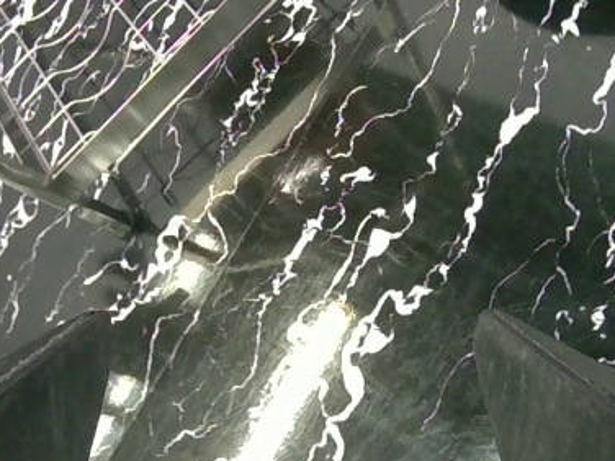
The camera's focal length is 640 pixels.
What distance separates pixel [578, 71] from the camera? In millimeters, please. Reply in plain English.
The camera is separated from pixel [578, 71] by 387 mm.
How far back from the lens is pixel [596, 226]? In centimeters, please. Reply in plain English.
From the lens, pixel [596, 226] is about 35.9 cm away.
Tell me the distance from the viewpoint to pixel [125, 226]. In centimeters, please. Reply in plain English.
Seen from the camera, pixel [125, 226] lies at a depth of 48.6 cm.
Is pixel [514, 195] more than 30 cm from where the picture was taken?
yes
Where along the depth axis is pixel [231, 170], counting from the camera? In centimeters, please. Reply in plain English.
Pixel [231, 170] sits 46.9 cm from the camera.
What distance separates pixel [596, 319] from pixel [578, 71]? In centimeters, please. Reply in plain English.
The 3D distance between pixel [596, 319] and pixel [578, 71] comes to 15.0 cm.
